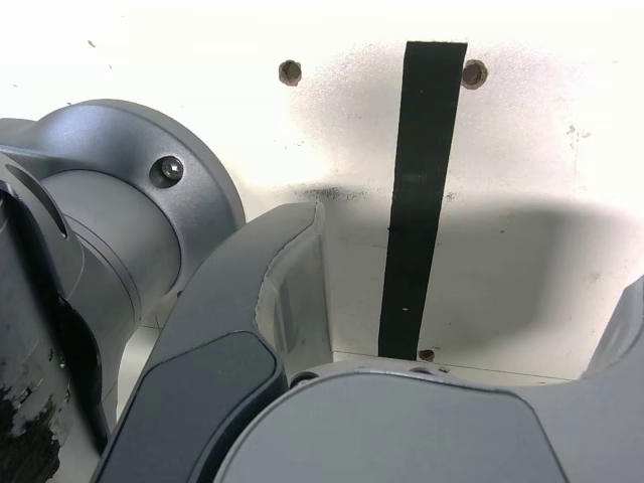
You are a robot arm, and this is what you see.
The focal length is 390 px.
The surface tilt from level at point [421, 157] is 1°.
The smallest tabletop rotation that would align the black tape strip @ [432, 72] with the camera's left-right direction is 90°.
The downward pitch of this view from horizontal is 58°.
